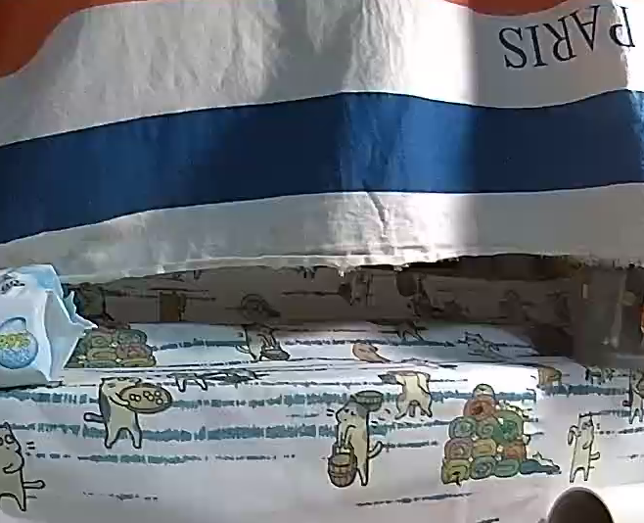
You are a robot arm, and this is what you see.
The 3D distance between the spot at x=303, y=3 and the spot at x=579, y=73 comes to 20.5 cm.
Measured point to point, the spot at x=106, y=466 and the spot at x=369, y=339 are 22.7 cm apart.
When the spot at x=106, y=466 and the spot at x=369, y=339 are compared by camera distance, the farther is the spot at x=369, y=339.
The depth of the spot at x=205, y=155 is 38.3 cm.
